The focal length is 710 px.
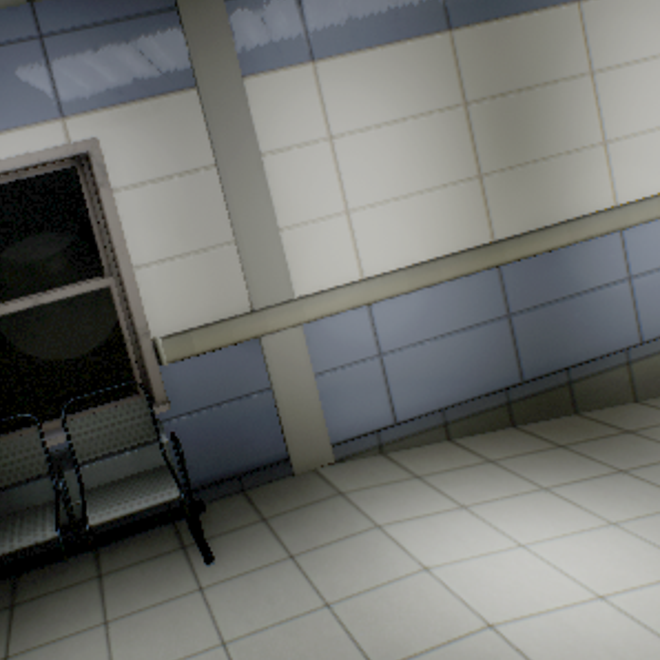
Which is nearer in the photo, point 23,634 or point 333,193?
point 23,634

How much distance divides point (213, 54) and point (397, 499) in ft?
9.52

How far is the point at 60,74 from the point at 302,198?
171 cm

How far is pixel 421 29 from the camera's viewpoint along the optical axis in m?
4.81

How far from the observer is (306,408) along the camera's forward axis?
480 centimetres

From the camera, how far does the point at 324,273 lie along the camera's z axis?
4766 millimetres

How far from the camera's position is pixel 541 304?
17.8 feet

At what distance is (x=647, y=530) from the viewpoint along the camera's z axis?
3.81 meters

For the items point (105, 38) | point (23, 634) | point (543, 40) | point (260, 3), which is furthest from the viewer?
point (543, 40)

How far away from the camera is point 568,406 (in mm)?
5576

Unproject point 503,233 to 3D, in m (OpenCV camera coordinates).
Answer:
(1.15, -0.69, 5.23)

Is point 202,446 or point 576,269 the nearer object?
point 202,446

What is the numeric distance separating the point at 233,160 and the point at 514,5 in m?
2.27

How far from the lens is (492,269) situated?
5233 mm

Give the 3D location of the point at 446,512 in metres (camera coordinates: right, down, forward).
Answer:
(0.58, 0.98, 4.11)

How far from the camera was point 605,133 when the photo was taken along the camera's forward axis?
5.44 meters

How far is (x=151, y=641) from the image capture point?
3.29 m

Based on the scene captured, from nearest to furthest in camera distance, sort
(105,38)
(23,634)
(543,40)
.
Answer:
(23,634) < (105,38) < (543,40)

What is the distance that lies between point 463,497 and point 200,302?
6.30 feet

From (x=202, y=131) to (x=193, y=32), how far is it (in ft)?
2.00

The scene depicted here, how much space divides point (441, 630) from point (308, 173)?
278cm

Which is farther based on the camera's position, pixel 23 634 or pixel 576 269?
pixel 576 269

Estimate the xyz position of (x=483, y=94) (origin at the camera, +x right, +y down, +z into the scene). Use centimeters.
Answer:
(100, -163, 504)
